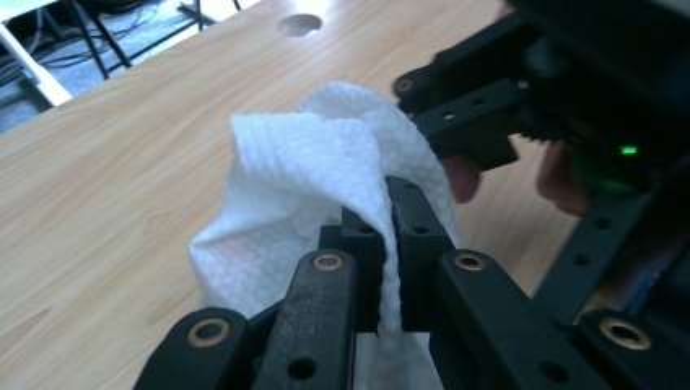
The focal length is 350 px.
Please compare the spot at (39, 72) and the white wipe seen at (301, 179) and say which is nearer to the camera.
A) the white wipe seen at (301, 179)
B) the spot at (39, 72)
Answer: A
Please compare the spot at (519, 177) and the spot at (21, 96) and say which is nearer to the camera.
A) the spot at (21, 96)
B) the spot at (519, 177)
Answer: B
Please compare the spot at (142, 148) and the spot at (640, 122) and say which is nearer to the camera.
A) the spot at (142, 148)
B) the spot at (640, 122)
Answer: B
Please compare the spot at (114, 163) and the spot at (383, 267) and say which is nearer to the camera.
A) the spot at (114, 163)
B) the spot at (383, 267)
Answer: B
